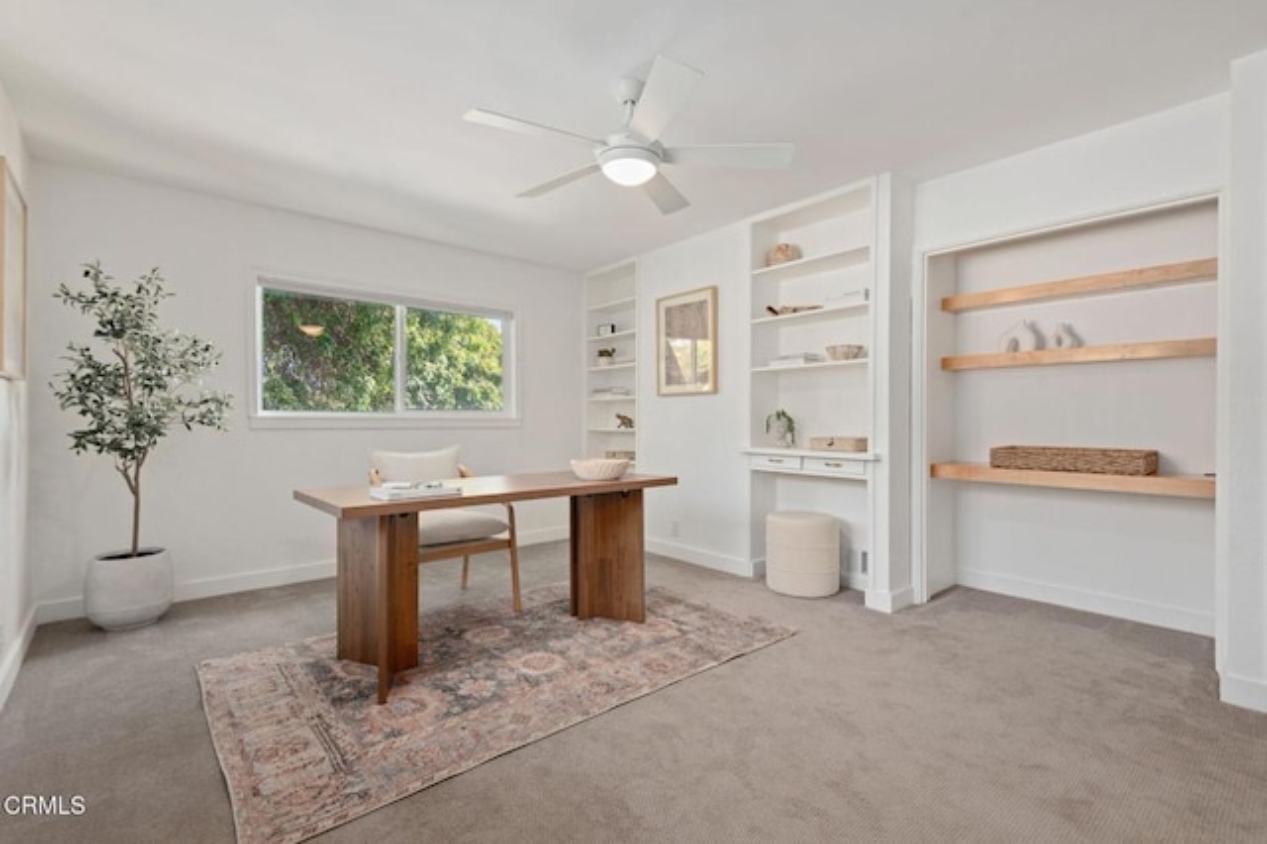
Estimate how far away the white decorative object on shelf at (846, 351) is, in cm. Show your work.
Opposite edges: (825, 353), (867, 351)
Physical size: about 25.3 cm
Size in pixels = sqrt((867 - 825)^2 + (353 - 351)^2) = 42 px
Focal length: about 610 px
Distance from the camera = focal length * physical size / size in pixels = 610 * 25.3 / 42 = 367.5 cm
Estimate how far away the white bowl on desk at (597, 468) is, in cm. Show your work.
Opposite edges: (570, 468), (630, 468)
Physical size: about 29.7 cm
Size in pixels = 630 - 570 = 60 px
Distance from the camera = focal length * physical size / size in pixels = 610 * 29.7 / 60 = 301.9 cm
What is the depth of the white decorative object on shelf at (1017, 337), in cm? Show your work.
Opposite edges: (997, 343), (1045, 343)
Physical size: about 27.1 cm
Size in pixels = 1045 - 997 = 48 px
Distance from the camera = focal length * physical size / size in pixels = 610 * 27.1 / 48 = 344.4 cm
